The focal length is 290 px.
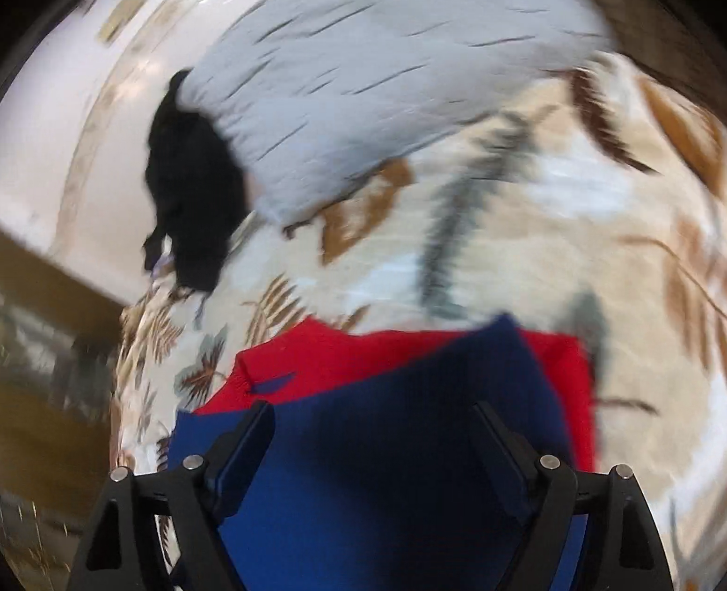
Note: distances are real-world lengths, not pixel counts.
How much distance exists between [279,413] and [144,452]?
42.3cm

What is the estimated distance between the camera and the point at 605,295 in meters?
0.129

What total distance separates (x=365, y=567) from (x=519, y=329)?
17.3cm

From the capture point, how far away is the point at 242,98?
0.852 ft

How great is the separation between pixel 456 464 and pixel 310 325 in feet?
0.494

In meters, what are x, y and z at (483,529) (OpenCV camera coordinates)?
(0.063, 0.119, 0.102)

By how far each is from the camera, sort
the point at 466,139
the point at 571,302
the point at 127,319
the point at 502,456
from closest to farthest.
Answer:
the point at 502,456
the point at 571,302
the point at 466,139
the point at 127,319

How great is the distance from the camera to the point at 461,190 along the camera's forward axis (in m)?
0.219

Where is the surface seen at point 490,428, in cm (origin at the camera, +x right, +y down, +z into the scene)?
(4.4, 4.5, 8.6)

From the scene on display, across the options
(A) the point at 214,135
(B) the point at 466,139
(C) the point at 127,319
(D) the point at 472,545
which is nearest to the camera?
(D) the point at 472,545

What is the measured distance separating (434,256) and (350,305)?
85 mm

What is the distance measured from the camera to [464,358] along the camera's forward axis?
0.155 metres

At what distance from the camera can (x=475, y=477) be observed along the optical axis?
12.1 cm

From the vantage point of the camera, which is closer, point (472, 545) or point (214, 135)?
point (472, 545)

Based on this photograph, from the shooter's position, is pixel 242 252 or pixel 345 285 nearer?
pixel 345 285

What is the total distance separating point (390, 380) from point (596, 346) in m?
0.131

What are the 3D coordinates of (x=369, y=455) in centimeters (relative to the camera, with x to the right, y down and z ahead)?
(0.3, 9.8, 16.0)

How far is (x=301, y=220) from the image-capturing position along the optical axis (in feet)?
1.104

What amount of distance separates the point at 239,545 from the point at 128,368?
2.253ft

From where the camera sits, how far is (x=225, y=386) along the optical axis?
0.276m

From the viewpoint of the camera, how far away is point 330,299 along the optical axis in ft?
0.891

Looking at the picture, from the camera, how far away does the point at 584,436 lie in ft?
0.312

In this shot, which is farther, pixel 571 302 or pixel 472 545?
pixel 571 302
